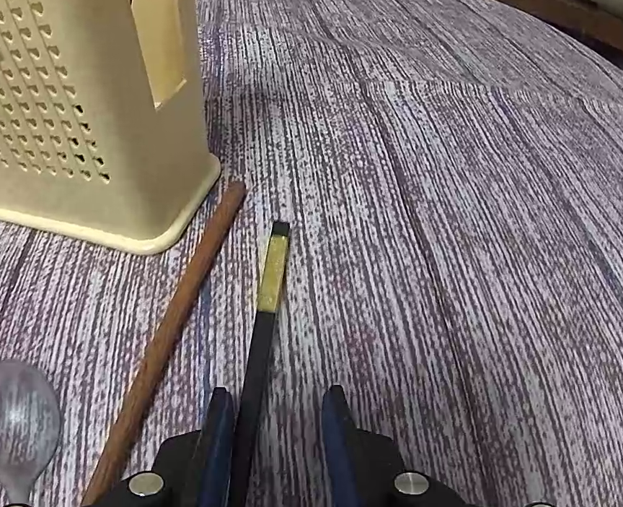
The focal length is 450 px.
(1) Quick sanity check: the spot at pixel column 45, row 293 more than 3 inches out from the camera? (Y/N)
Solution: Y.
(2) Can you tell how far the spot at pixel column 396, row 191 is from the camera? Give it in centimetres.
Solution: 18.7 centimetres.
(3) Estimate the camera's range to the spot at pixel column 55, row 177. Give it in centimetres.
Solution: 14.5 centimetres.
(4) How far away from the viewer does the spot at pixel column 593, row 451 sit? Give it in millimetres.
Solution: 113 millimetres.
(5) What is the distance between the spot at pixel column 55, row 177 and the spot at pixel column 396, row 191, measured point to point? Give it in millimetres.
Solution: 138 millimetres.
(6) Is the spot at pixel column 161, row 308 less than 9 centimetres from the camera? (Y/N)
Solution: N.
